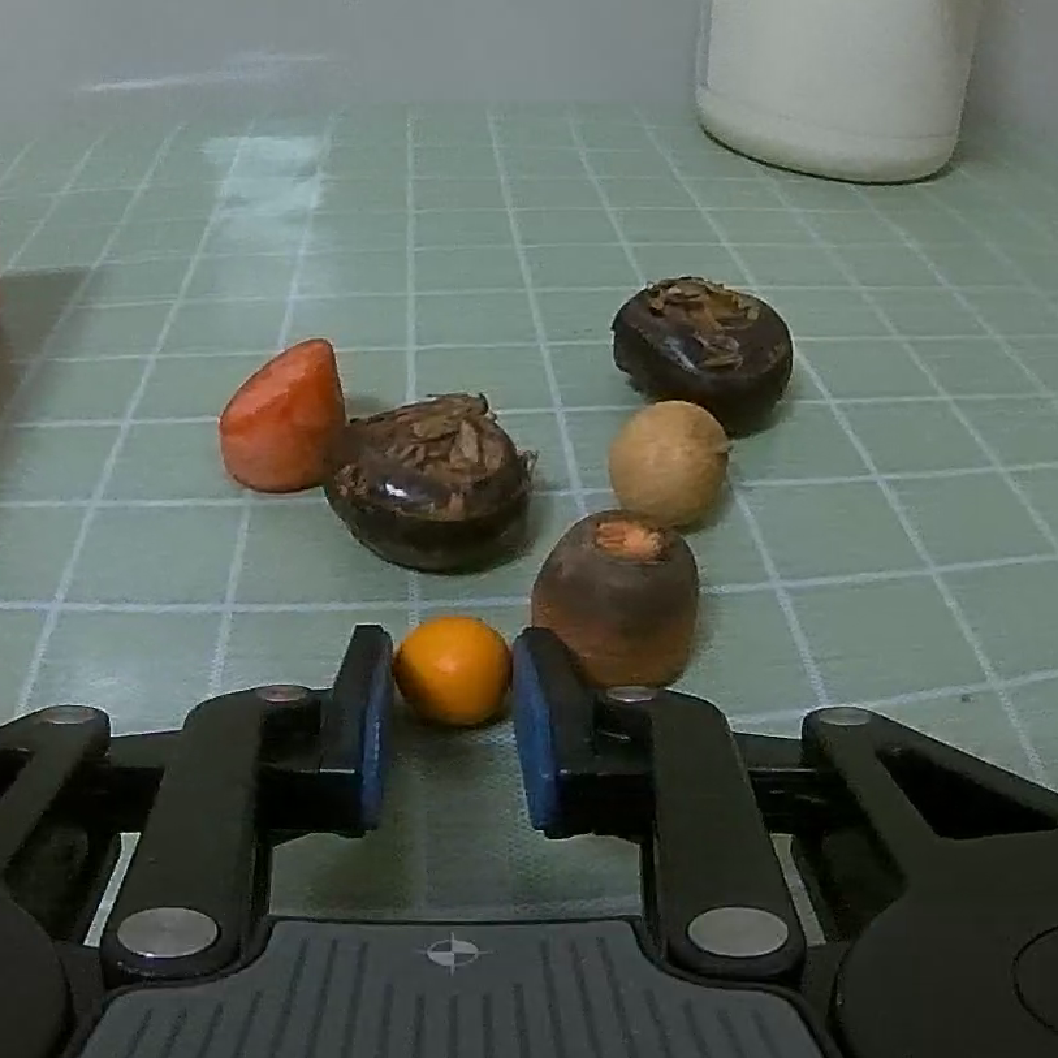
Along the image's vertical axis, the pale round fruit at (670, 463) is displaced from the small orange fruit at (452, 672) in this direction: up.
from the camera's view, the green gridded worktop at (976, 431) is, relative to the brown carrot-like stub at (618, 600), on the right.
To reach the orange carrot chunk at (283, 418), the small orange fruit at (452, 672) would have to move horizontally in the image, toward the left.
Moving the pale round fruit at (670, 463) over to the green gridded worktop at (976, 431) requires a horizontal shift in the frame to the right.
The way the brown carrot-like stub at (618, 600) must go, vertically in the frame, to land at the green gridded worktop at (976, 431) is up.
